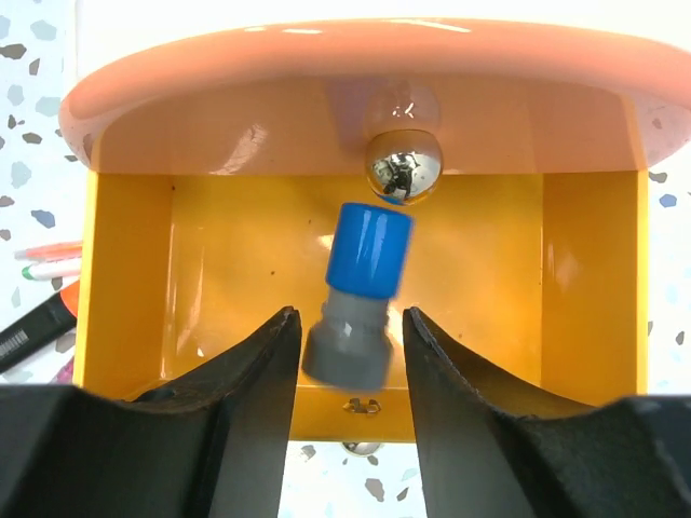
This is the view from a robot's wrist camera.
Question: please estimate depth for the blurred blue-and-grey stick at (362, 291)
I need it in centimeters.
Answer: 13.7

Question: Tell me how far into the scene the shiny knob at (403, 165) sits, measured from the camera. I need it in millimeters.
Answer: 121

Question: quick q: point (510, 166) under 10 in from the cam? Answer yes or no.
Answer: yes

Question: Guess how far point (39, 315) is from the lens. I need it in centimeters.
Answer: 29.7

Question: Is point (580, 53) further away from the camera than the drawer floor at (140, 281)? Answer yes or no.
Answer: no

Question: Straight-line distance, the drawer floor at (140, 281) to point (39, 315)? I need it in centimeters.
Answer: 16.5

